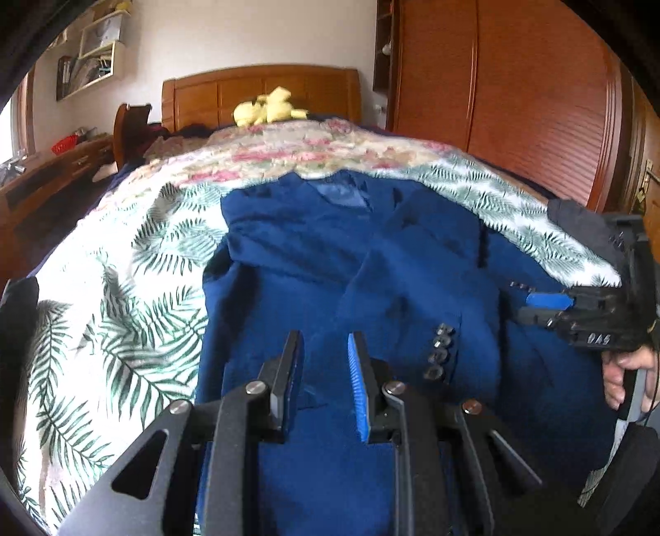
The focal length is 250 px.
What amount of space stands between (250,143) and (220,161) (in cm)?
38.4

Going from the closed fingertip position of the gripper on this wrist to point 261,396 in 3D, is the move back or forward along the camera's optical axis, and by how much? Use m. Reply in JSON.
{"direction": "back", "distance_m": 0.059}

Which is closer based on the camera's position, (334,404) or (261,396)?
(261,396)

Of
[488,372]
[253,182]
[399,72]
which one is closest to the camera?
[488,372]

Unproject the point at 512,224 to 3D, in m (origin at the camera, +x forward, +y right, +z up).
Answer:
(0.430, 0.398, 0.107)

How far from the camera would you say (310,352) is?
0.574ft

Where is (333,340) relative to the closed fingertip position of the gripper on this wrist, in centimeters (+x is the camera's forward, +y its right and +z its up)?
(5.5, 0.4, -1.5)

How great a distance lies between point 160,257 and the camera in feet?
0.977

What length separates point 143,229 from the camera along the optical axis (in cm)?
33.6

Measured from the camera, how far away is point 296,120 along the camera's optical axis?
1.369m

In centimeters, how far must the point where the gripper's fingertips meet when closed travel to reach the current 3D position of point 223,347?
8.9

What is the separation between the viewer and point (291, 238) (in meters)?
0.301

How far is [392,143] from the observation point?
0.930 m

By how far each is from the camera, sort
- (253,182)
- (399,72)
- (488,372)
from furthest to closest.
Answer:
(399,72) > (253,182) > (488,372)

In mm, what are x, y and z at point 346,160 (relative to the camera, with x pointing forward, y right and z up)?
(775, 61, 374)

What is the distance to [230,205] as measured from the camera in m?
0.396

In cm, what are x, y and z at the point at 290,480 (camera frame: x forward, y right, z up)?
(10.0, -2.0, -10.9)

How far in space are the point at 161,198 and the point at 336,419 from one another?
0.532 metres

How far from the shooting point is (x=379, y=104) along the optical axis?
5.769ft

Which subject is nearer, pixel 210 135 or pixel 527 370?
pixel 527 370

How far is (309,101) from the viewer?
1524 millimetres

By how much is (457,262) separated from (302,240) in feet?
0.589

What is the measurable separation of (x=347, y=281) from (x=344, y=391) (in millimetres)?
124

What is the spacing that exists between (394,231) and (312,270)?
0.427 ft

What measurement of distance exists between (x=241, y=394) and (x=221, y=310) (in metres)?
0.143

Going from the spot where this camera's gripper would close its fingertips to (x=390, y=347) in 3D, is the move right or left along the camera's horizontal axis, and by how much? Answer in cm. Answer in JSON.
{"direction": "right", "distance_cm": 4.6}

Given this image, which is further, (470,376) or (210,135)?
(210,135)
